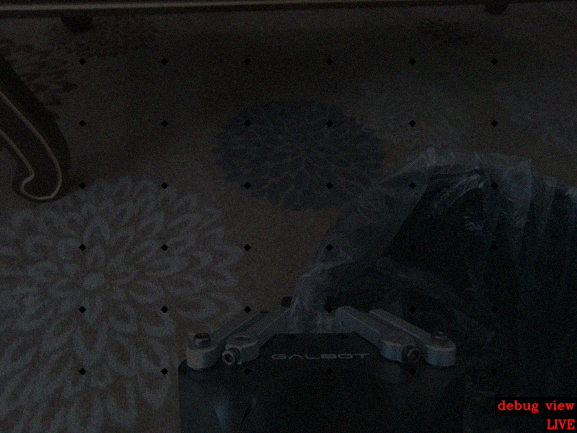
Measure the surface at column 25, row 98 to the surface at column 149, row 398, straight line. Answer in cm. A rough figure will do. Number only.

46

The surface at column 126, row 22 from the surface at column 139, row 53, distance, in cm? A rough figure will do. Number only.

22

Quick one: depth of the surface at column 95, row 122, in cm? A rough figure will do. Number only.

78

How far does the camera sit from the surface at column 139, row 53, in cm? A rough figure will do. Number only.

99

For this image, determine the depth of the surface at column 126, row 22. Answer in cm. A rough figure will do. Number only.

111

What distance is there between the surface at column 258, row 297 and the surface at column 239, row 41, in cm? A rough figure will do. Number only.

86

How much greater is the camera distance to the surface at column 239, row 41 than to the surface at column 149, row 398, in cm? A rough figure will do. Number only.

64

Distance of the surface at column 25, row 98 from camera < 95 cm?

Yep

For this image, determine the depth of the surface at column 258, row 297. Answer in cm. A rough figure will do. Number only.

55

